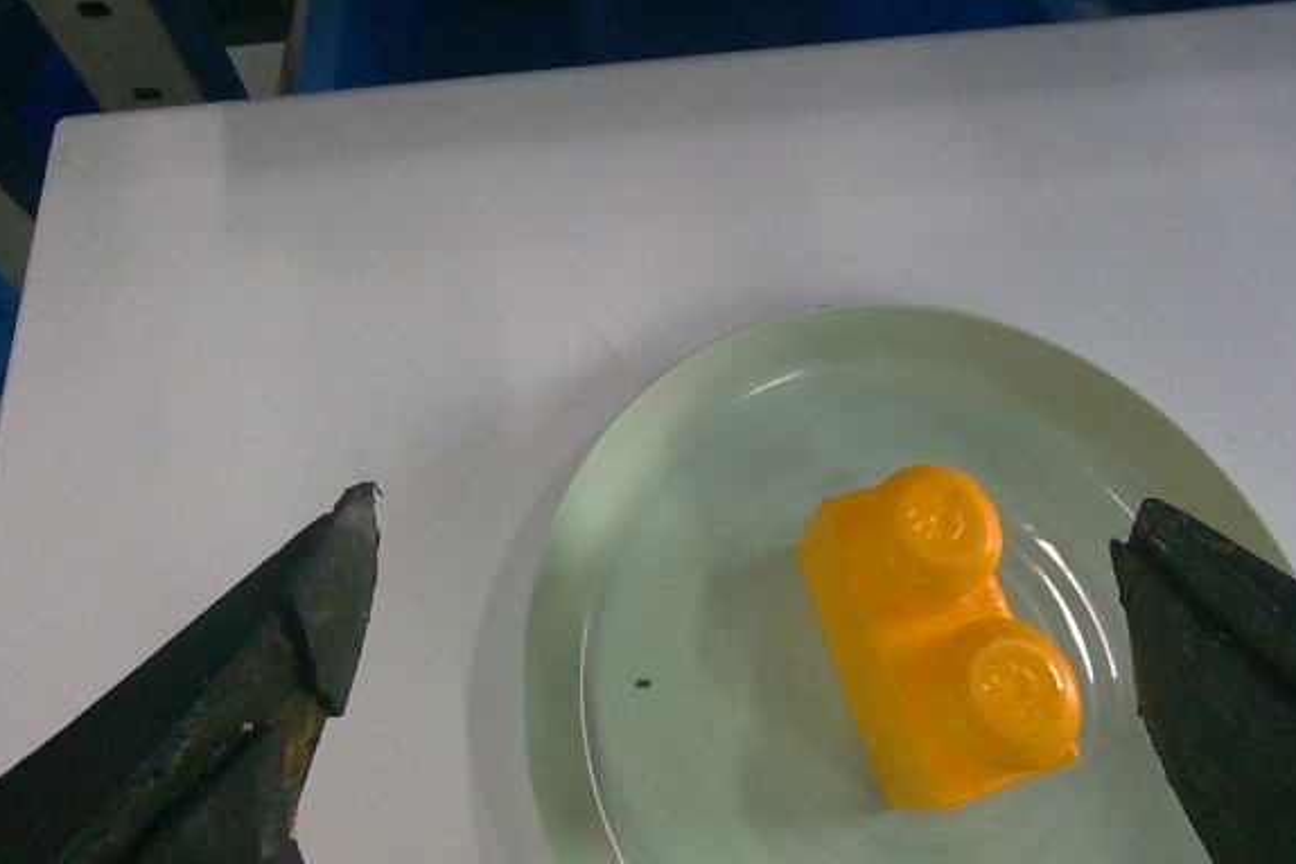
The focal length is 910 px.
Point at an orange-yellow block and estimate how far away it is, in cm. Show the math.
Position in the image: (965, 704)
Edges: (877, 485), (1000, 785)
Size in the image = √((1000 − 877)² + (785 − 485)²) = 324 px
True size ≈ 5.8 cm
Distance from the camera = focal length × true size / size in the image = 910 × 5.8 / 324 = 16.3 cm
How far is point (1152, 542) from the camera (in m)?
0.091
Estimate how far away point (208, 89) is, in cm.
41.4
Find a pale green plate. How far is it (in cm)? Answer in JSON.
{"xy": [689, 729], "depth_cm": 20.2}
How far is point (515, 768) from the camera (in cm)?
20.0
